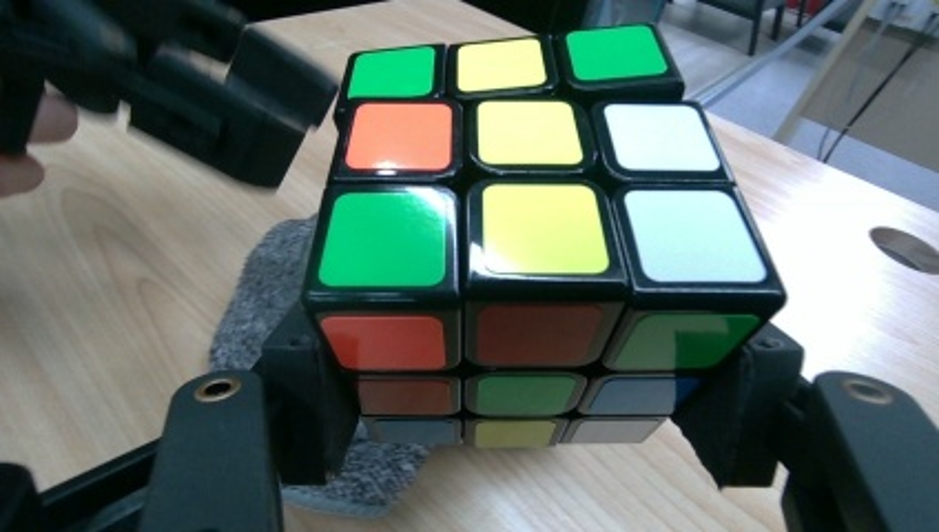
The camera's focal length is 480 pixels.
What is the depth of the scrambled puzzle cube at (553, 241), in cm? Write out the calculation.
Actual size ≈ 6.3 cm
Edges: (309, 266), (752, 221)
Apparent size = √((752 - 309)² + (266 - 221)²) = 445 px
Distance = focal length · actual size / apparent size = 480 · 6.3 / 445 = 6.8 cm
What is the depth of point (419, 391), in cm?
8.5
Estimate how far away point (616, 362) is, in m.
0.08
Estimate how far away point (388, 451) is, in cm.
15.7
